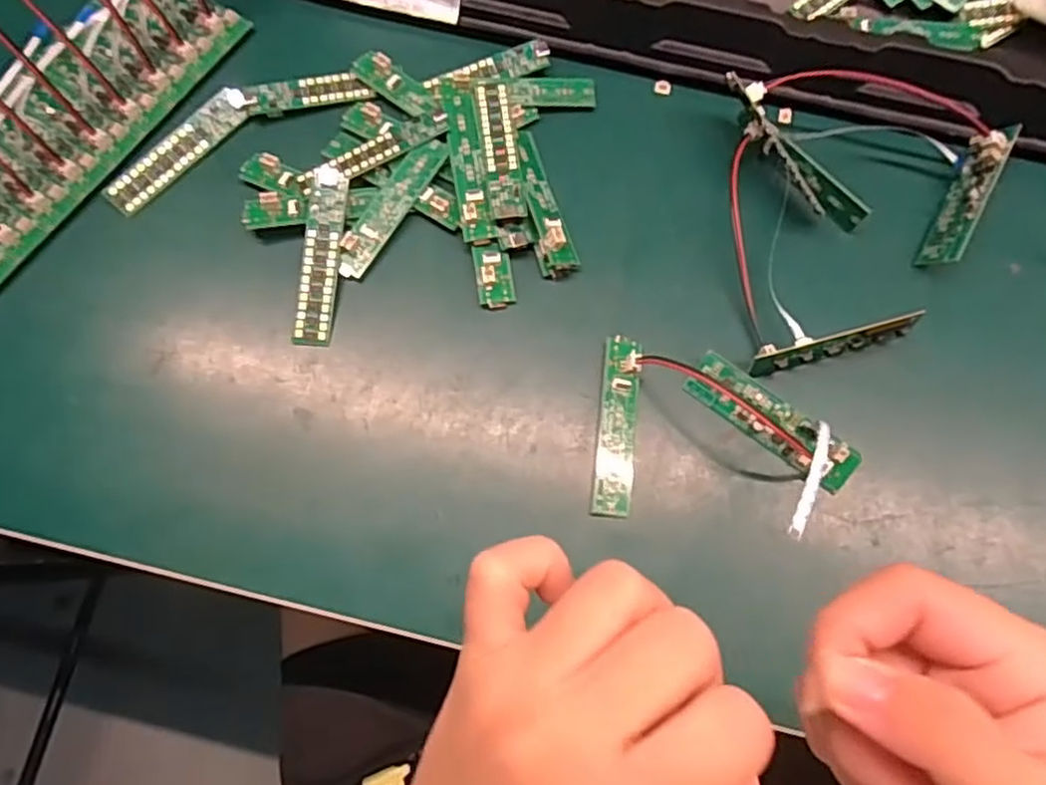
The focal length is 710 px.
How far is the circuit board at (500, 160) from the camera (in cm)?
36.2
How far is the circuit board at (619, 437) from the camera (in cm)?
32.9
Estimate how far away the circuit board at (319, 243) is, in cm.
34.7
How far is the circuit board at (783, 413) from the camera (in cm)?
32.8
